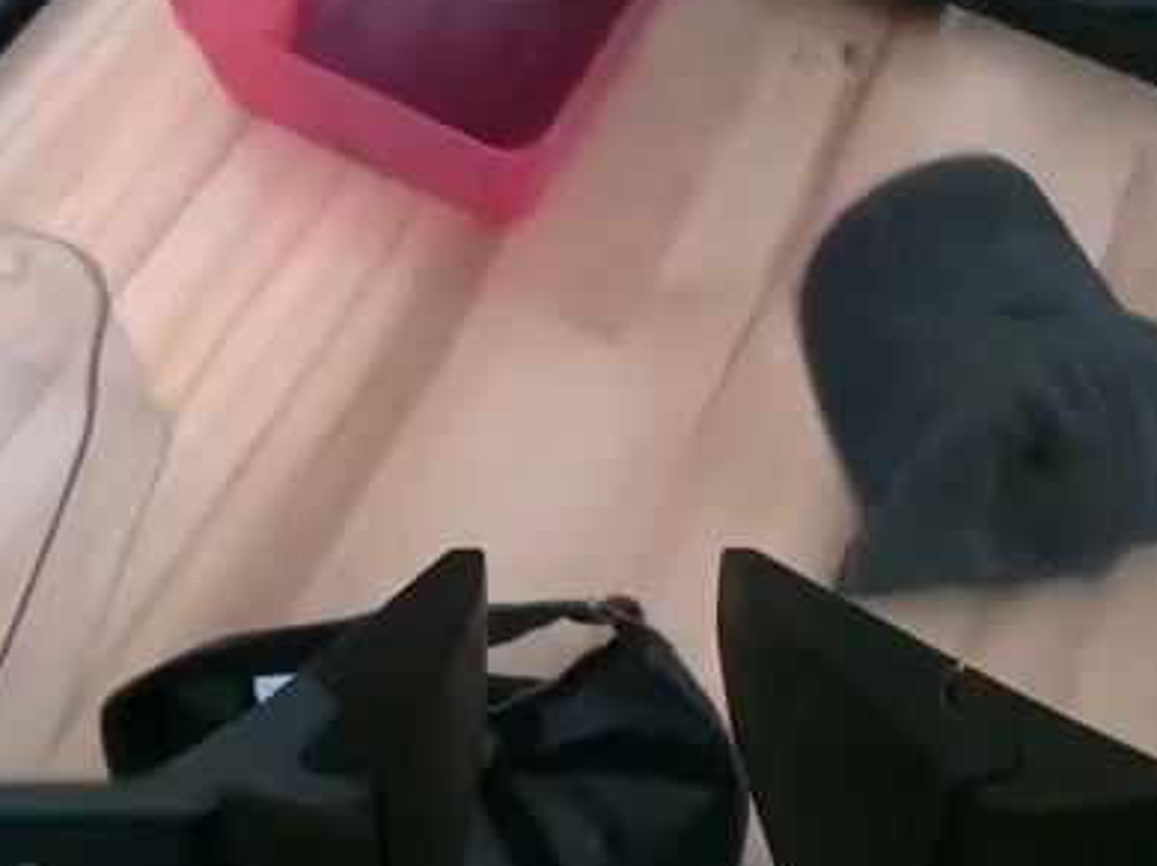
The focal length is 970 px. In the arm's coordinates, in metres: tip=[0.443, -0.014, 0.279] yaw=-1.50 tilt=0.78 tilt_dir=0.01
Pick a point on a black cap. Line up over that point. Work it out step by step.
Black cap: at (527, 784)
Spot straight below the gripper: (504, 785)
Offset right in the image ≈ 0.009 m
Offset up in the image ≈ 0.001 m
Image right, in the arm's axes = (cos(yaw), sin(yaw)) = (cos(-1.50), sin(-1.50)) = (0.071, -0.997)
Image up, in the arm's axes = (-sin(yaw), cos(yaw)) = (0.997, 0.071)
Move = offset right × image right + offset up × image up = 0.009 × (0.071, -0.997) + 0.001 × (0.997, 0.071) = (0.002, -0.009) m
New position = tip + move = (0.443, -0.014) + (0.002, -0.009) = (0.445, -0.023) m
Length of the move = √(0.002² + (-0.009)²) = 0.009 m
Already lined up (within 0.02 m)? 0.009 < 0.02, so yes
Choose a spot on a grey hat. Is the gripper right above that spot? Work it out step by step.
Grey hat: at (1018, 394)
Spot straight below the gripper: (504, 785)
Offset right in the image ≈ 0.185 m
Offset up in the image ≈ 0.131 m
Image right, in the arm's axes = (cos(yaw), sin(yaw)) = (cos(-1.50), sin(-1.50)) = (0.071, -0.997)
Image up, in the arm's axes = (-sin(yaw), cos(yaw)) = (0.997, 0.071)
Move = offset right × image right + offset up × image up = 0.185 × (0.071, -0.997) + 0.131 × (0.997, 0.071) = (0.144, -0.175) m
New position = tip + move = (0.443, -0.014) + (0.144, -0.175) = (0.587, -0.189) m
Length of the move = √(0.144² + (-0.175)²) = 0.227 m
Lined up (within 0.02 m)? 0.227 ≥ 0.02, so no
